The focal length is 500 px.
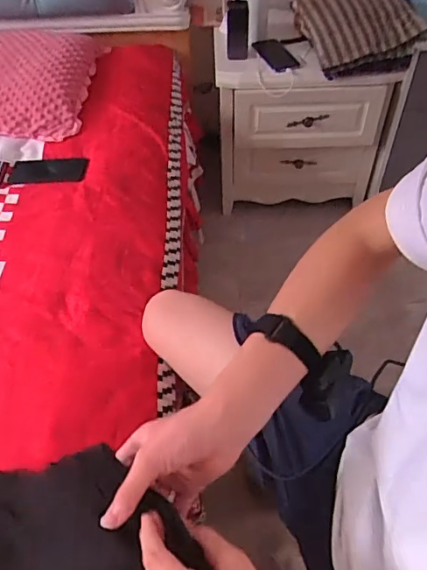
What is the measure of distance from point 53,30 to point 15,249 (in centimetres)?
71.8

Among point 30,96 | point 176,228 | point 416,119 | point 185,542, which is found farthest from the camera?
point 416,119

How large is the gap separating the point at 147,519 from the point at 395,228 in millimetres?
314

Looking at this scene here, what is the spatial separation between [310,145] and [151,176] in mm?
543

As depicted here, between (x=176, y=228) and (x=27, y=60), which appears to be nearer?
(x=176, y=228)

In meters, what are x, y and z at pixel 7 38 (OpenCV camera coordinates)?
(-0.532, -0.637, 1.274)

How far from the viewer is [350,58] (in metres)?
1.173

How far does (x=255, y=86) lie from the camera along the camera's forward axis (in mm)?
1222

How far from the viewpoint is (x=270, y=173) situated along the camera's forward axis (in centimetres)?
148.6

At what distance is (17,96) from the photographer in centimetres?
115.5

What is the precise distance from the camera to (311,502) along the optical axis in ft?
1.836

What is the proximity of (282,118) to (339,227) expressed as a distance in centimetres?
85.6

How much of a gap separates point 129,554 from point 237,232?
1.194 m

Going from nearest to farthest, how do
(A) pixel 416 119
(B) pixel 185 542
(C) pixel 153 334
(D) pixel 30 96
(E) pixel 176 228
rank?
(B) pixel 185 542
(C) pixel 153 334
(E) pixel 176 228
(D) pixel 30 96
(A) pixel 416 119

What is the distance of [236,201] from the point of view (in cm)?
157.5

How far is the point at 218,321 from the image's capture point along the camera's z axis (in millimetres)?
728

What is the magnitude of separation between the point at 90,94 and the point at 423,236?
1.026 m

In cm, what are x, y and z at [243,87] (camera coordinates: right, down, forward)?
(7.5, -48.9, 122.8)

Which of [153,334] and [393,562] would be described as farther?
[153,334]

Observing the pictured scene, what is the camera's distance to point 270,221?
1557mm

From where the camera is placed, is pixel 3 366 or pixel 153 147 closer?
pixel 3 366

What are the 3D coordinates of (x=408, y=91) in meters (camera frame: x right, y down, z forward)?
(0.489, -0.486, 1.242)

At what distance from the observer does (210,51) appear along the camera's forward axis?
57.62 inches
